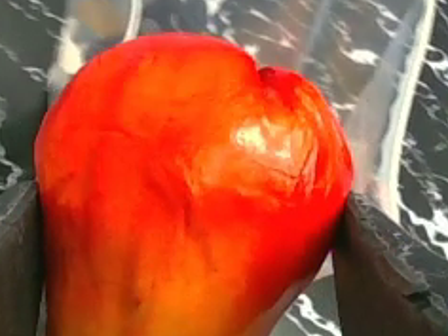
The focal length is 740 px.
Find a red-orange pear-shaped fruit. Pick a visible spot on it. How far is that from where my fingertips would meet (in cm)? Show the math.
Where the fingertips would meet: pixel (192, 215), depth ≈ 14.9 cm
Red-orange pear-shaped fruit: pixel (192, 168), depth ≈ 11.5 cm
Ahead = object depth - fingertip depth = 11.5 - 14.9 = -3.4 cm
Right of the fingertips ≈ 0.0 cm
Down from the fingertips ≈ -1.2 cm
Distance = sqrt(ahead^2 + right^2 + down^2) = sqrt((-3.4)^2 + 0.0^2 + (-1.2)^2) = 3.6 cm
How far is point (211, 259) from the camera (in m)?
0.118
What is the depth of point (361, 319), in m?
0.113
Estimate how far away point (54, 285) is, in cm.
13.3
